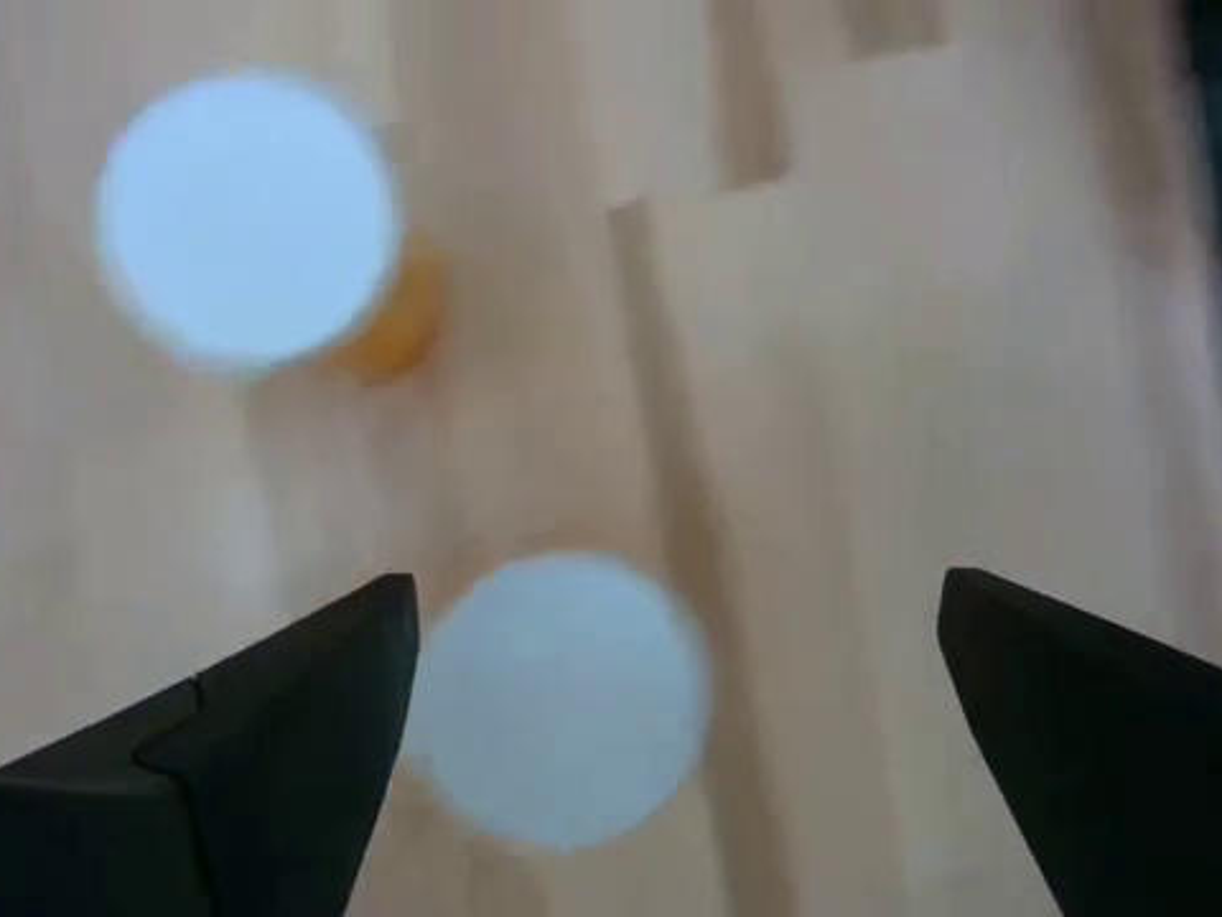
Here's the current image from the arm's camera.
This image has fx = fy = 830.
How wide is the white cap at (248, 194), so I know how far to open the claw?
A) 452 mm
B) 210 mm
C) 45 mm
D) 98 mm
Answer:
C
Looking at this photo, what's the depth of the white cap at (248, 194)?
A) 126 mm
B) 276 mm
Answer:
A
